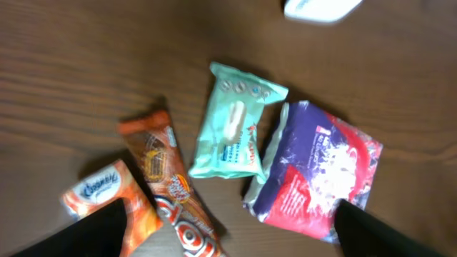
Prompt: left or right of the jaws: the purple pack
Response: Right.

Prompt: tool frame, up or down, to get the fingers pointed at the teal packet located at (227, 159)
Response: Down.

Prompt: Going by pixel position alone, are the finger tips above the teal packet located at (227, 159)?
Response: No.

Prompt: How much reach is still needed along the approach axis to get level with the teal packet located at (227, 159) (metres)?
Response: 0.120 m.

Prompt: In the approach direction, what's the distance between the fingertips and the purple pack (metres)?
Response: 0.124 m.

